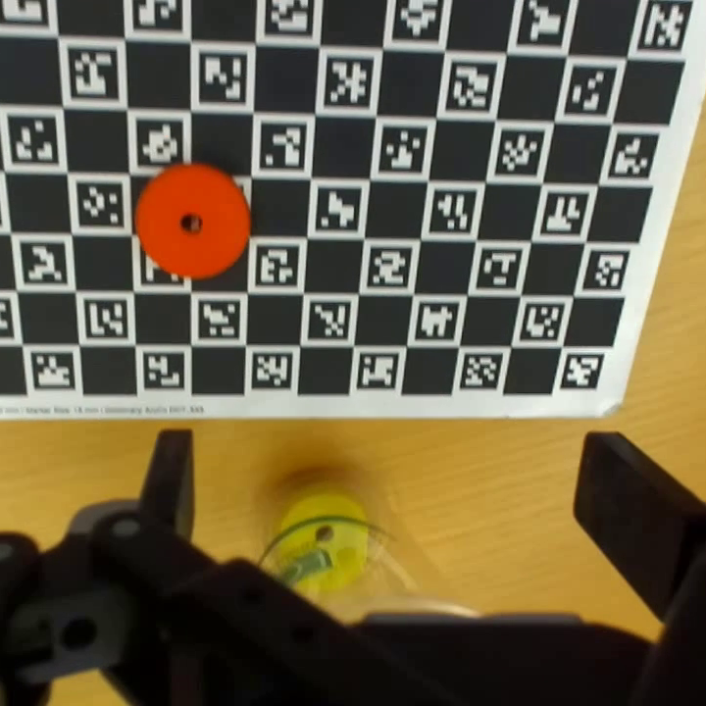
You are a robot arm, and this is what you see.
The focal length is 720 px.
In reality, the round orange block is 3.6 centimetres wide.
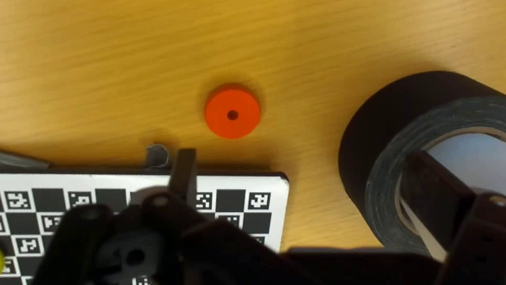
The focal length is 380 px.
In reality, the pierced orange disc is 3.6 centimetres wide.
